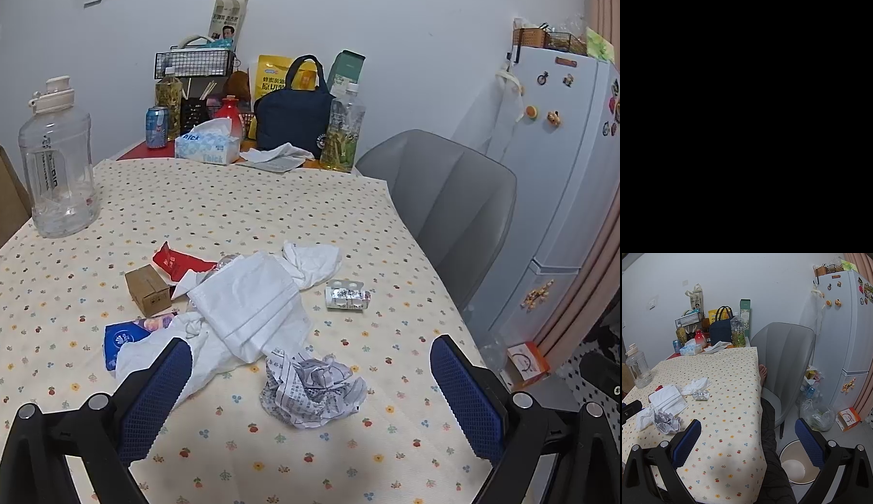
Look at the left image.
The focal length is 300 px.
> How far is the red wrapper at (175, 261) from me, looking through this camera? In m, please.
approximately 0.324 metres
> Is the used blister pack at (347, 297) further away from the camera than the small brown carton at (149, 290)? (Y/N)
Y
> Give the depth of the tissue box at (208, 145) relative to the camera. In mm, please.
approximately 604 millimetres
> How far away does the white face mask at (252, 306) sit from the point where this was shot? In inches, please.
approximately 9.3 inches
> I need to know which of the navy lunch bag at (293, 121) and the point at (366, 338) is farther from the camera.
the navy lunch bag at (293, 121)
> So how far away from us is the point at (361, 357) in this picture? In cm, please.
approximately 26.5 centimetres
